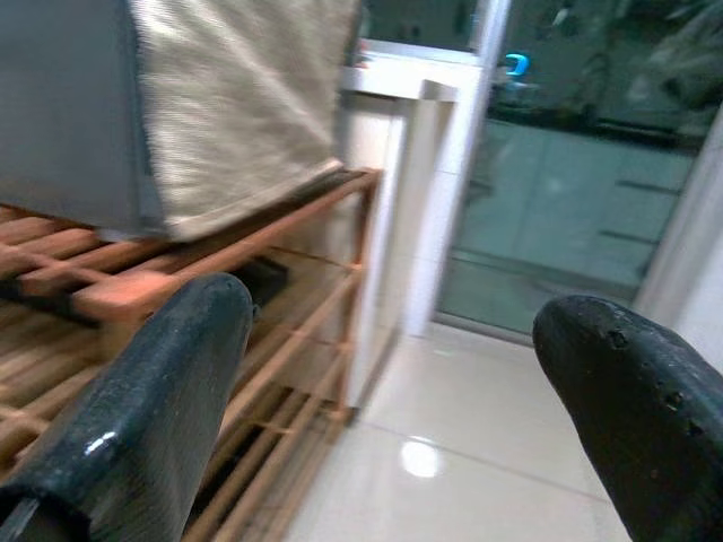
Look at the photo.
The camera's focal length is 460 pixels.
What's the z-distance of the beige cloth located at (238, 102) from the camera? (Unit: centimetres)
roughly 38.2cm
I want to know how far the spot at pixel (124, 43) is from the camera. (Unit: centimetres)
roughly 32.3cm
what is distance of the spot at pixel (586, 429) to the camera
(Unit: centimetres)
roughly 8.4cm
